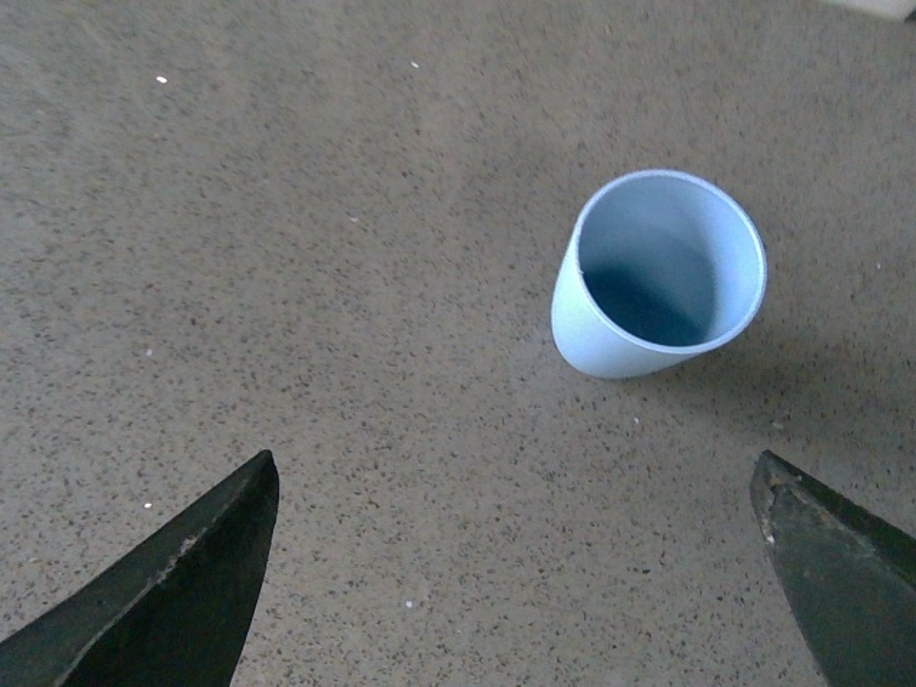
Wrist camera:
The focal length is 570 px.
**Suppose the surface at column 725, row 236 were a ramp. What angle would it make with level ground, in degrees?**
87

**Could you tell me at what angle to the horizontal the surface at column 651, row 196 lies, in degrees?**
85

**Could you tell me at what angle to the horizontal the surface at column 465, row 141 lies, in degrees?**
0

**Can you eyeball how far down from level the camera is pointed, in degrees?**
72

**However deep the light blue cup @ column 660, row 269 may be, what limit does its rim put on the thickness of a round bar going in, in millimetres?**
74

